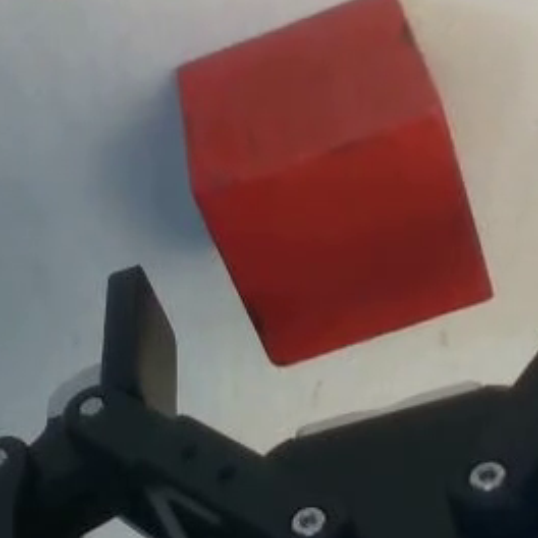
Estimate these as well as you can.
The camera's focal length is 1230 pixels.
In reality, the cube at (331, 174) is 1.9in wide.
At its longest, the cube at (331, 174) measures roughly 2.7in.
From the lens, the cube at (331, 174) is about 9.1in away.
